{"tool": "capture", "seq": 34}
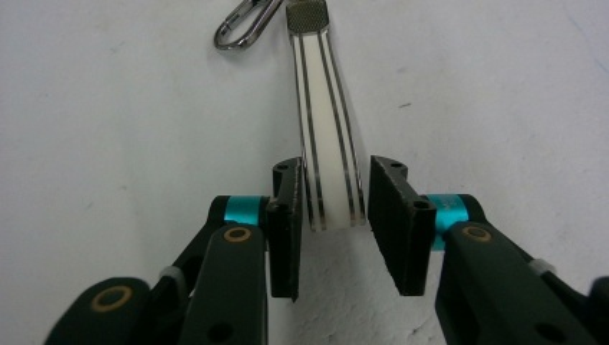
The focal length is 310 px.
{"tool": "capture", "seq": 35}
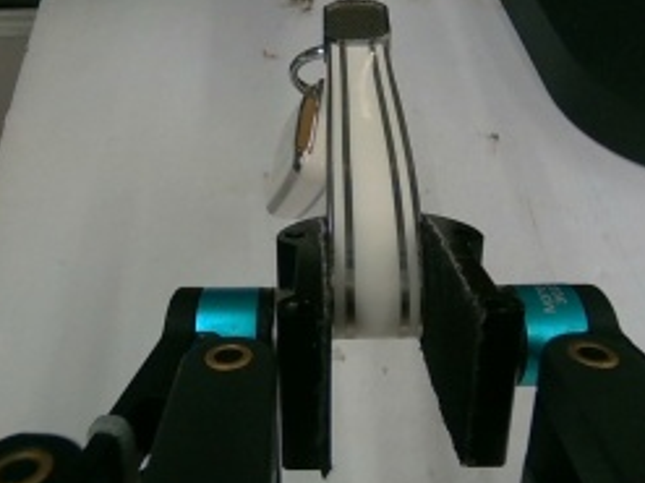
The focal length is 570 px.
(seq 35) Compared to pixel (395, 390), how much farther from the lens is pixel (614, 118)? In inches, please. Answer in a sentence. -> The difference in camera distance, pixel (614, 118) minus pixel (395, 390), is 2.2 in.
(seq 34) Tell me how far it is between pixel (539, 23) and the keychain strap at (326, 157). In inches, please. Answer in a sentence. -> The estimated distance from the keychain strap at (326, 157) to pixel (539, 23) is 4.3 in.
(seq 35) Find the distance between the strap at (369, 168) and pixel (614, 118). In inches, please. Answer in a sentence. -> The vector from the strap at (369, 168) to pixel (614, 118) has a length of 9.2 in.
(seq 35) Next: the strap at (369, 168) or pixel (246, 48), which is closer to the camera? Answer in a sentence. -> Of pixel (246, 48) and the strap at (369, 168), the one nearer the lens is the strap at (369, 168).
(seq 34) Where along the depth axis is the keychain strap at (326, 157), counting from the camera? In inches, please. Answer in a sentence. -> The image puts the keychain strap at (326, 157) at a depth of 3.5 in.
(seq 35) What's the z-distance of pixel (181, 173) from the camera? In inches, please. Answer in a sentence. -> Pixel (181, 173) appears at a camera distance of 11.2 in.
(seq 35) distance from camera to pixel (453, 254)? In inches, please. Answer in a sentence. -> Seen from the camera, pixel (453, 254) lies at a depth of 3.1 in.
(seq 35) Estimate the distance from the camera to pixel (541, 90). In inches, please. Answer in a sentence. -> Pixel (541, 90) is at a depth of 12.5 in.
